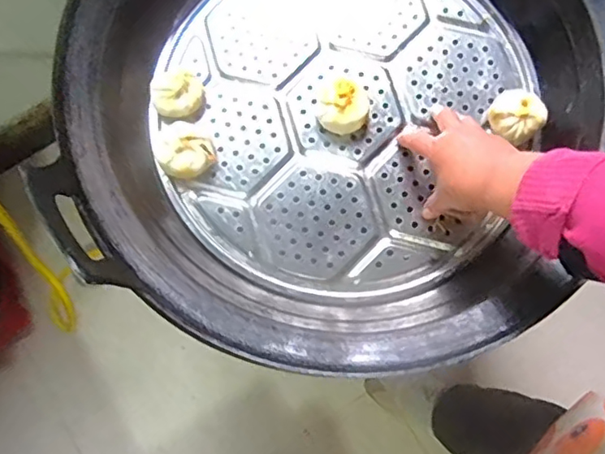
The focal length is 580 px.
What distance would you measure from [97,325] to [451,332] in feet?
2.919

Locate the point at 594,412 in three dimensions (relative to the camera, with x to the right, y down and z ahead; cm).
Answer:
(31.5, 20.0, 62.6)

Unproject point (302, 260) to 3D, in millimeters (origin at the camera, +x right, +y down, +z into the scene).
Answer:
(0, 37, 643)

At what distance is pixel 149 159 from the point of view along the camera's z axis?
64.6 centimetres

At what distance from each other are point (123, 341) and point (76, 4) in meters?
0.802

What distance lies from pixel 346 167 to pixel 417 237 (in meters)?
0.113

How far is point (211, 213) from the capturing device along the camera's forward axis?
65.3 centimetres

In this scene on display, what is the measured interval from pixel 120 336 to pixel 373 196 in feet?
2.553

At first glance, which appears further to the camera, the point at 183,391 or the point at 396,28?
the point at 183,391

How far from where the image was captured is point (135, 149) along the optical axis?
0.629m

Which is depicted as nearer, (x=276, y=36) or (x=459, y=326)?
(x=459, y=326)

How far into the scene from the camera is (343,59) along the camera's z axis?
68.9 centimetres

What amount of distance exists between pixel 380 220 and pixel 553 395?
734 mm

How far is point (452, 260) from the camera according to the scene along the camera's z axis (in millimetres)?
646

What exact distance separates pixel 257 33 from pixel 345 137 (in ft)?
0.549

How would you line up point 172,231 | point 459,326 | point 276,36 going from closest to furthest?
point 459,326 < point 172,231 < point 276,36

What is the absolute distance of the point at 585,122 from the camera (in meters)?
0.617

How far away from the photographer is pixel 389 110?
0.679 metres

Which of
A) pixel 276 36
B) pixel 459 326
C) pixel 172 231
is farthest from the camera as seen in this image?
pixel 276 36

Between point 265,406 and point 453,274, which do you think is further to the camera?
point 265,406

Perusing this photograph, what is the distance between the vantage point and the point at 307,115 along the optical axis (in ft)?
2.218

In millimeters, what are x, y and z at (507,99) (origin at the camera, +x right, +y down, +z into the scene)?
(230, -144, 655)

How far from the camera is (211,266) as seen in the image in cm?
61.5
